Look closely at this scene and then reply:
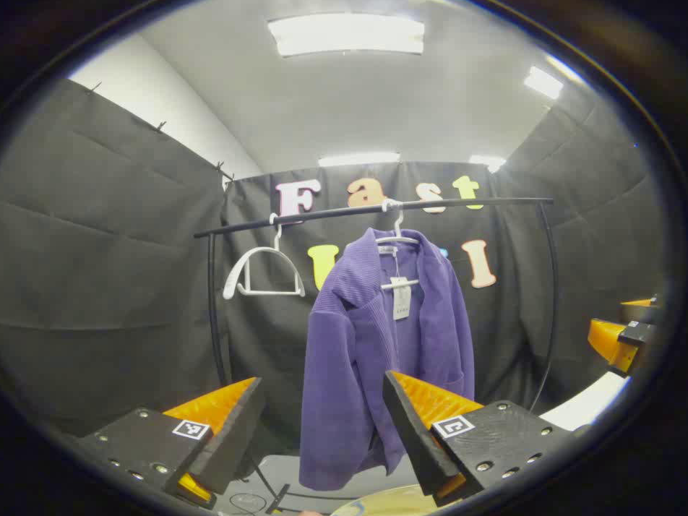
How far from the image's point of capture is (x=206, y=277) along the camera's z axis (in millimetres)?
1072

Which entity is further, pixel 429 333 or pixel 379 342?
pixel 429 333

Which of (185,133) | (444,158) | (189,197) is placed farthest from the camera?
(444,158)

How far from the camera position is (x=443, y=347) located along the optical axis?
1.340 ft

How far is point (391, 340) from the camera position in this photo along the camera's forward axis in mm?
340

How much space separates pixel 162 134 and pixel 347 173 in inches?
45.28

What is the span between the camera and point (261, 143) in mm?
2352

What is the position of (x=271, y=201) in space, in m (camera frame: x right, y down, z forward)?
(-0.435, -0.395, 1.316)

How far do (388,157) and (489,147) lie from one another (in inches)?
58.93

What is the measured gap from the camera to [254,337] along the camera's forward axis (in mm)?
1050

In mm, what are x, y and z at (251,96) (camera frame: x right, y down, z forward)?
(-822, -1785, 1573)

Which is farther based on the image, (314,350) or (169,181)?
(169,181)

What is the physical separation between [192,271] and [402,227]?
1.116m

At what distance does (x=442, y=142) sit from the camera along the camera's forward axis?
242.4cm

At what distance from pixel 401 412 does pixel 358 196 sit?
51.64 inches

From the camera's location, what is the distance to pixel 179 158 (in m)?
0.934

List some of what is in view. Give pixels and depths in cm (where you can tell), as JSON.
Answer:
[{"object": "black rail", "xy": [373, 209], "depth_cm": 48.8}, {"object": "hamper", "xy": [381, 504]}, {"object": "empty white hanger", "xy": [261, 272]}, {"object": "purple corduroy jacket", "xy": [373, 345], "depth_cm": 33.7}]

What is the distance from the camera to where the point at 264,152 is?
8.362 ft
